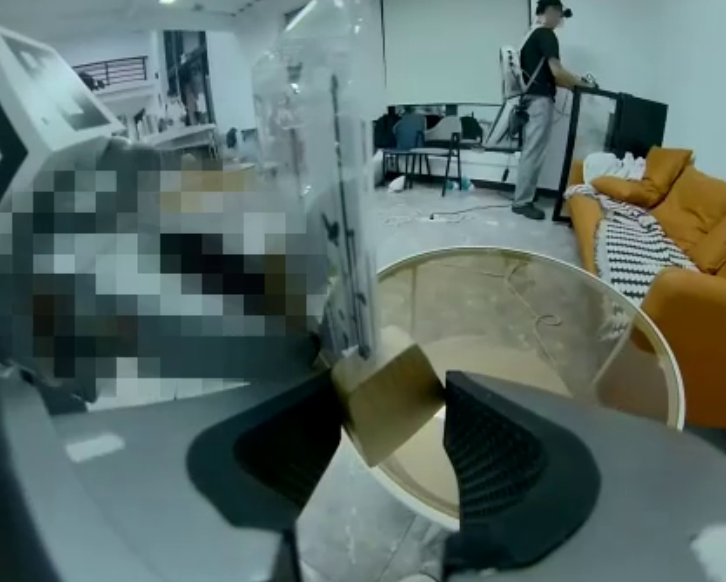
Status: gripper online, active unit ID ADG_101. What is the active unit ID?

The active unit ID is ADG_101.

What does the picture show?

A gripper holds a small block above a round glass-topped table in a room with a sofa, chairs and someone standing at the back.

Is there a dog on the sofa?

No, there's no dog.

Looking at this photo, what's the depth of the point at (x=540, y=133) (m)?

The point at (x=540, y=133) sits about 1.50 metres away.

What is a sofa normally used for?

It is used for sitting or lounging on.

